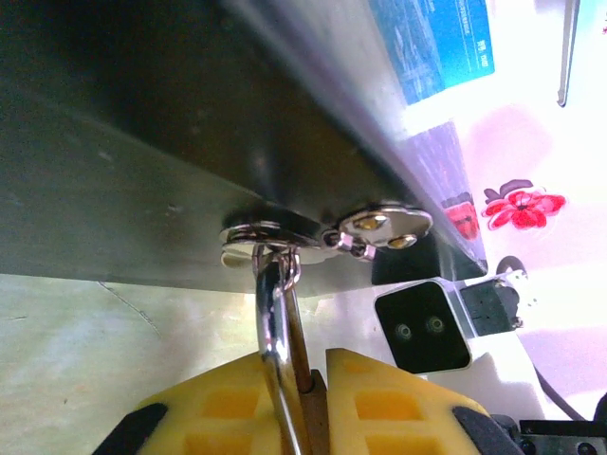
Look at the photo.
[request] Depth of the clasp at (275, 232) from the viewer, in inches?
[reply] Close to 2.6 in.
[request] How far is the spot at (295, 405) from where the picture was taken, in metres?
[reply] That's 0.060 m.
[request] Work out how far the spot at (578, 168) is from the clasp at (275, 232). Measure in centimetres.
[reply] Around 68.0 cm.
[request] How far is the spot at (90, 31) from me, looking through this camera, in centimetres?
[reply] I'd estimate 2.9 cm.
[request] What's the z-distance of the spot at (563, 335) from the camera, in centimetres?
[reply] It's roughly 55.4 cm from the lens.
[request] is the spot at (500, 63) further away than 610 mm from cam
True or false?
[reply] false
